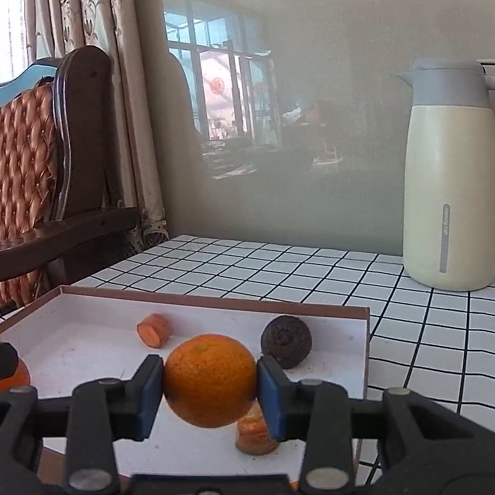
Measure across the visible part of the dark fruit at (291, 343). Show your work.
True size ≈ 4.2 cm
Opposite edges: (267, 325), (307, 356)
Size in pixels = sqrt((307 - 267)^2 + (356 - 325)^2) = 51 px
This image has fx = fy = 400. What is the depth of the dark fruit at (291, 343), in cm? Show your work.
Distance from the camera = focal length * true size / size in pixels = 400 * 4.2 / 51 = 32.9 cm
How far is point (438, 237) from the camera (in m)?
0.41
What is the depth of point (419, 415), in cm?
7.8
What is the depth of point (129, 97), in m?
0.73
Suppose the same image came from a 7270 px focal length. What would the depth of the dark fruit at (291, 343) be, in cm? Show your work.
Distance from the camera = focal length * true size / size in pixels = 7270 * 4.2 / 51 = 598.7 cm
